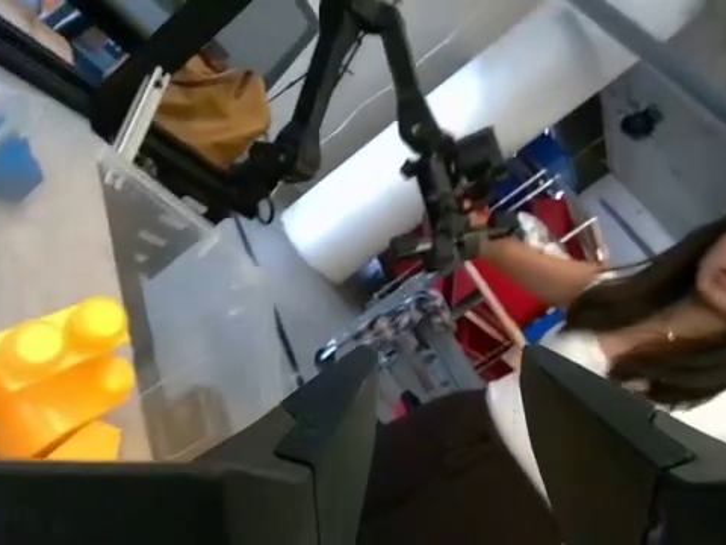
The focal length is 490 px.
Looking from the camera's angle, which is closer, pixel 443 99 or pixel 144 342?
pixel 144 342

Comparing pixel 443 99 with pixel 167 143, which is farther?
pixel 443 99

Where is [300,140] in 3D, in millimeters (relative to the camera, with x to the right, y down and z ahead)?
(-97, -207, 776)

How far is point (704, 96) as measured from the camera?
2303 millimetres

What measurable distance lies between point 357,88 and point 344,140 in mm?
359

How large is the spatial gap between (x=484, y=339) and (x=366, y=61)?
6.640 feet

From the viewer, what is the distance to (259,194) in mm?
818

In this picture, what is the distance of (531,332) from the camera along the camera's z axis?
1938mm

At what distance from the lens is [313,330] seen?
2802mm

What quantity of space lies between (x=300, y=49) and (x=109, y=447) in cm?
160.0

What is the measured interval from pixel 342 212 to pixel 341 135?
60.5 centimetres

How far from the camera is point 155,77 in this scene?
0.602 meters

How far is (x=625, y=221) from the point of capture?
4528 millimetres

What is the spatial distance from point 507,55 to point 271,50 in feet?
6.303

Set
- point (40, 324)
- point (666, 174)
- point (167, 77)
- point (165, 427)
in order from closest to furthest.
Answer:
point (40, 324) → point (165, 427) → point (167, 77) → point (666, 174)

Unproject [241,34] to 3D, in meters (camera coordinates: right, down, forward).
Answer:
(-0.386, -0.762, 1.595)

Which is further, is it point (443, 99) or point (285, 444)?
point (443, 99)

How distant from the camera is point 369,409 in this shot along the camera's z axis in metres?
0.085

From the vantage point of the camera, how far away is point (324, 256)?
3396mm

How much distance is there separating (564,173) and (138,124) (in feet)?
11.239

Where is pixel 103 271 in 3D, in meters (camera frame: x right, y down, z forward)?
(-0.234, -0.001, 0.458)

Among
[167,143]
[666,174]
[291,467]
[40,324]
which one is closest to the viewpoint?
[291,467]

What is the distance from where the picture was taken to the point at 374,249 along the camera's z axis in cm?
340.4
